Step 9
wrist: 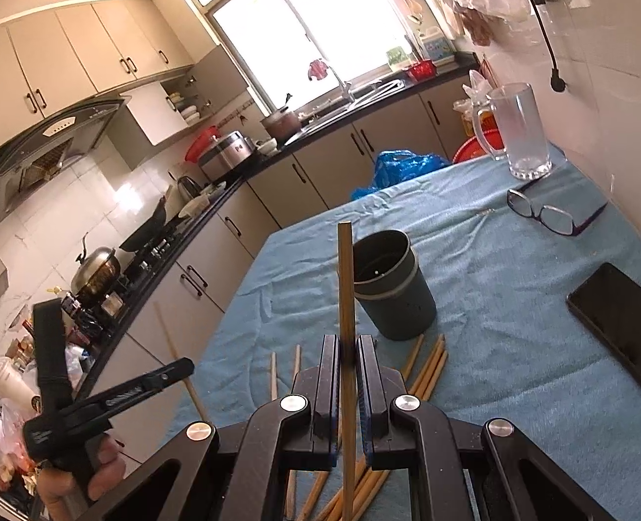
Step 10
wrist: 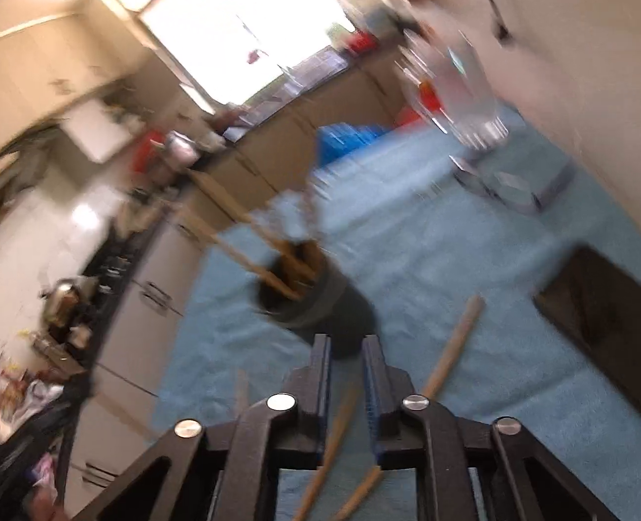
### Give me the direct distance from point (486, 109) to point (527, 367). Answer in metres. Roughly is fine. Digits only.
0.3

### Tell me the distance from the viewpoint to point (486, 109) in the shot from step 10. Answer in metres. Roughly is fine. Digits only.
0.3

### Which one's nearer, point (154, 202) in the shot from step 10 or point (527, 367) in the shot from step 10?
point (527, 367) in the shot from step 10

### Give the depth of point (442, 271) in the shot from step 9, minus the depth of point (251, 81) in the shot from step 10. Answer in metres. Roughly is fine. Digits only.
-1.4

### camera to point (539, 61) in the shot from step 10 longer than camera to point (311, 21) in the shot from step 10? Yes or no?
no

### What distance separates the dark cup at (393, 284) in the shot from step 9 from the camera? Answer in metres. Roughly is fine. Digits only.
0.3

